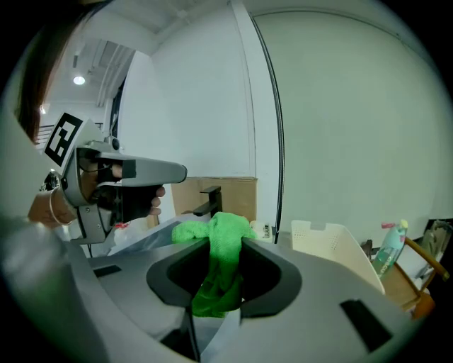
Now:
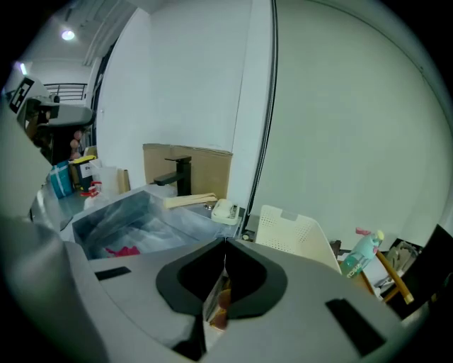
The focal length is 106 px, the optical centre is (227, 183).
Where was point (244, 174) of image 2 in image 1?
[270, 195]
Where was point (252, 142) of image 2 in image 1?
[273, 165]
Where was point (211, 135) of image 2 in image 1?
[234, 164]
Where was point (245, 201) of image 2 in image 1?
[274, 220]
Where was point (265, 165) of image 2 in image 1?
[286, 182]
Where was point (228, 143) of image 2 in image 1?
[251, 169]
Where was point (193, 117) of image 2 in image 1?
[215, 150]
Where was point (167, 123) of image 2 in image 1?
[191, 157]
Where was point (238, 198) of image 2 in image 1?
[267, 218]
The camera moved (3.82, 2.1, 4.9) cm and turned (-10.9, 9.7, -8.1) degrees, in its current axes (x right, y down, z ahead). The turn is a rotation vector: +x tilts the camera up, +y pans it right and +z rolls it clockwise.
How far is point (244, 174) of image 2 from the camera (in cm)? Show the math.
In image 1: (270, 195)
Lens distortion: small
Corrected for the turn = (270, 195) rotated by (10.9, -9.7, 8.1) degrees = (249, 179)
Disparity in x = 249 - 244 = 5 px, too small to triangulate
Depth ≈ 40.8 cm
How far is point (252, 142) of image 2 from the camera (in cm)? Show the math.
In image 1: (273, 165)
Lens distortion: small
Corrected for the turn = (273, 165) rotated by (10.9, -9.7, 8.1) degrees = (258, 151)
Disparity in y = 151 - 142 = 9 px, too small to triangulate
Depth ≈ 36.3 cm
